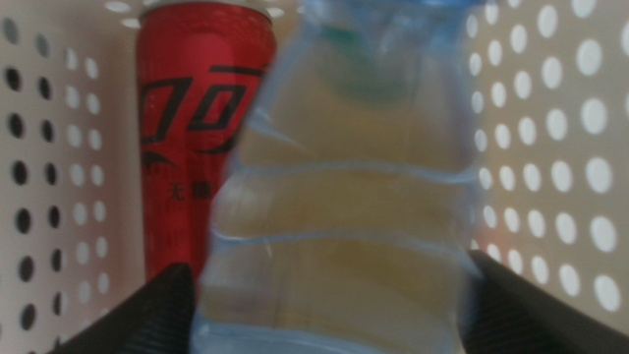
shift to point the jaws at the red soda can seen at 197,128 (centimeters; positive means right and down) ... -5, -2
the red soda can seen at 197,128 ahead of fingertips along the gripper's pointing direction (centimeters) ... 8
depth of the bottle seen at 334,226 (centimeters) ... 19
